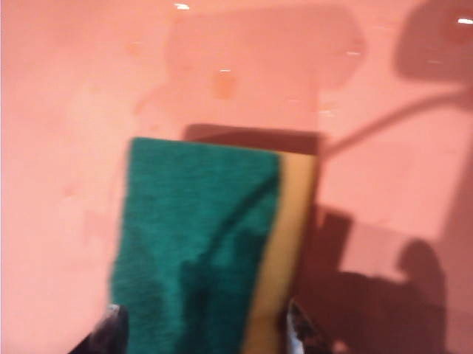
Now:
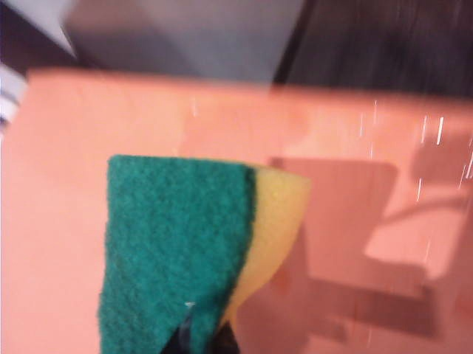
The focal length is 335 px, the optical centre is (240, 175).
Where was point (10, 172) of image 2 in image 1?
out of view
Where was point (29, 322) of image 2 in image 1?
[4, 221]
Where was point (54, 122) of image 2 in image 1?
out of view
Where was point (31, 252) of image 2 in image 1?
out of view
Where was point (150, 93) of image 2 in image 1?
out of view
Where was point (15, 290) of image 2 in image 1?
out of view
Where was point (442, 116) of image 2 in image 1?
out of view
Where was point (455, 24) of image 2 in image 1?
out of view
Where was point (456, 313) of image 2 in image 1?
[445, 40]
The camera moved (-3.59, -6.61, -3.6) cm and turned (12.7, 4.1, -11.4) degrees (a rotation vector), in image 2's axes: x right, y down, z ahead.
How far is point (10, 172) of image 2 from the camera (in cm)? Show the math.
Match in image 1: out of view, so can't triangulate
Estimated depth ≈ 36.2 cm
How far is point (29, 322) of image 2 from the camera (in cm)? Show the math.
Match in image 1: (4, 221)
Lens distortion: small
Corrected for the turn = (4, 221) rotated by (-12.7, -4.1, 11.4) degrees = (-58, 248)
Parallax in x = -58 - 29 = -87 px
Pixels from centre = -58 - 240 = -298 px
Depth = (focal length · move right - pixels from centre · move ahead) / parallax = (335 · (-3.59) - (-298) · (-3.6)) / (-87) = (-1202.65 - 1072.8) / (-87) = -2275.45 / (-87) = 26.2 cm
